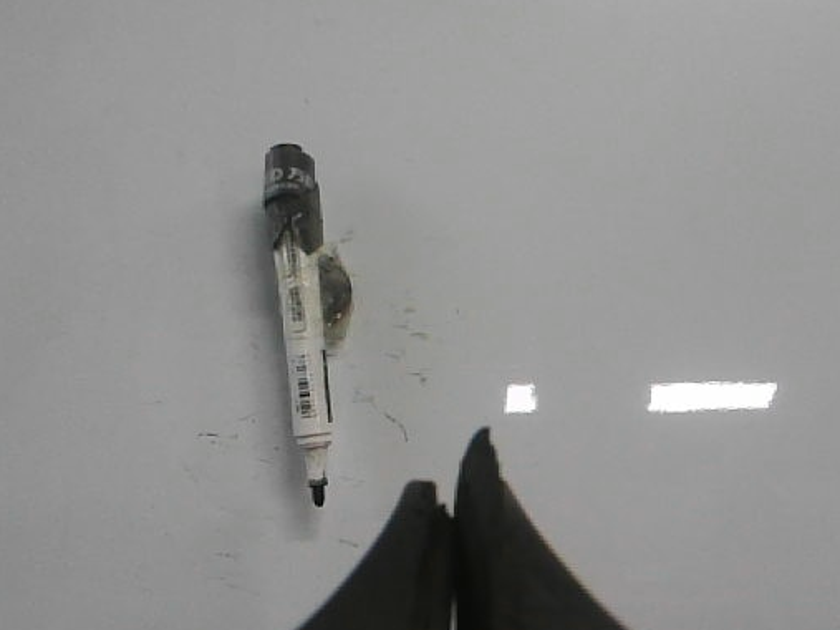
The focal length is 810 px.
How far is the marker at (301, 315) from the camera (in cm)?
30.5
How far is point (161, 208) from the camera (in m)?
0.33
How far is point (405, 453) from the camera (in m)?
0.33
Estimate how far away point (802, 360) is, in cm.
33.2
